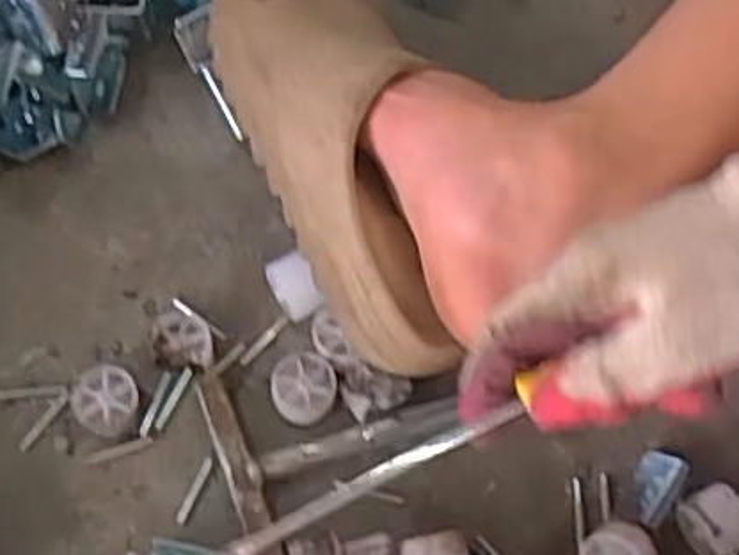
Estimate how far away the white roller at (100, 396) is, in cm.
56.3
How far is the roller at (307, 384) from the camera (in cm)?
57.2
